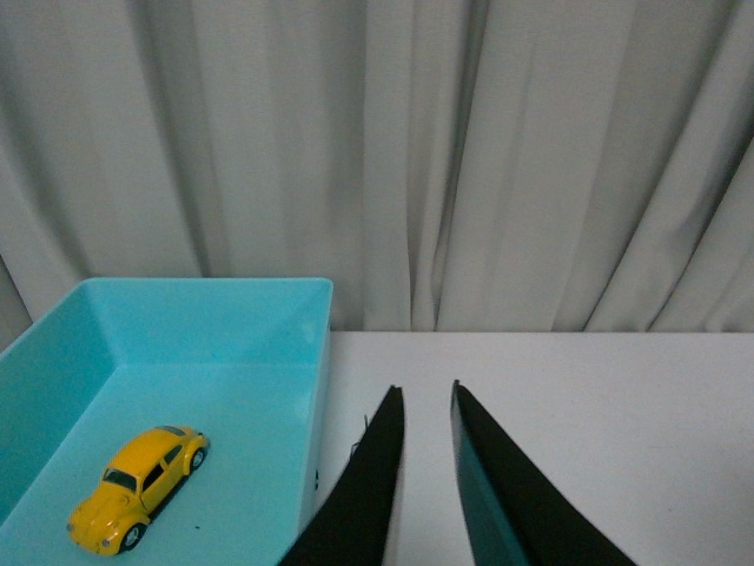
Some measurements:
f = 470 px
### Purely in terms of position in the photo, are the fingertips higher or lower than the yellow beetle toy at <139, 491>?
In the photo, the fingertips appear higher than the yellow beetle toy at <139, 491>.

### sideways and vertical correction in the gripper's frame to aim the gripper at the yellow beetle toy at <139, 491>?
Shift 6.8 inches to the left and 8.4 inches down.

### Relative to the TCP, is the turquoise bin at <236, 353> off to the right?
nope

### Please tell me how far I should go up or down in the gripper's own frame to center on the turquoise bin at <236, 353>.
For the arm to point straight at the turquoise bin at <236, 353>, its up/down shift in the end effector's frame is 9.1 inches down.

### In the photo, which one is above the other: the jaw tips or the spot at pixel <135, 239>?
The spot at pixel <135, 239> appears above the jaw tips in the photo.

